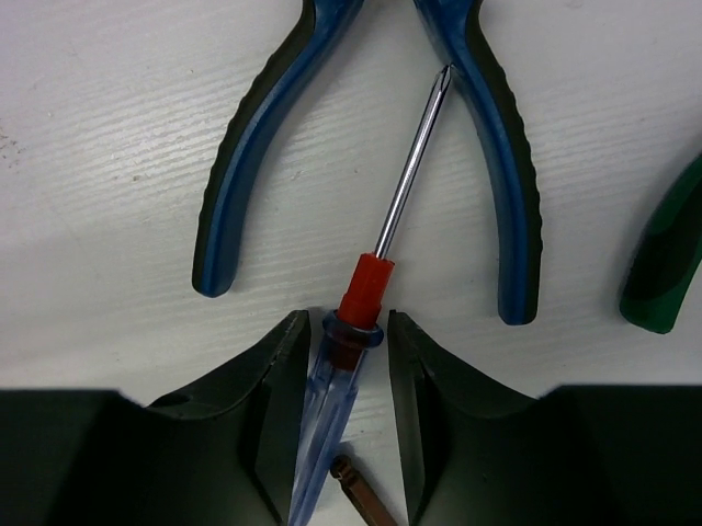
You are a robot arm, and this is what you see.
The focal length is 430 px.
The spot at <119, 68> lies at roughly 14.3 cm from the camera.
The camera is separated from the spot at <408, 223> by 14.5 cm.
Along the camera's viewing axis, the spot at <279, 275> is 15.0 cm out.
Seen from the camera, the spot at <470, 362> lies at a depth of 15.2 cm.
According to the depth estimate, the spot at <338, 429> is 14.8 cm from the camera.
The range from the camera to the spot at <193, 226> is 15.0 cm.
